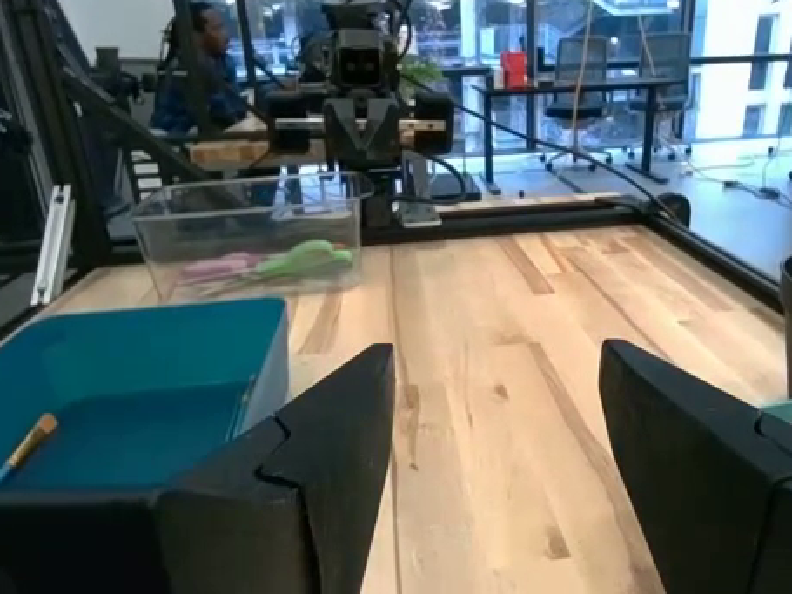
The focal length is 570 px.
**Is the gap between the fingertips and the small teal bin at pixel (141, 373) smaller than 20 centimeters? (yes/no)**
No

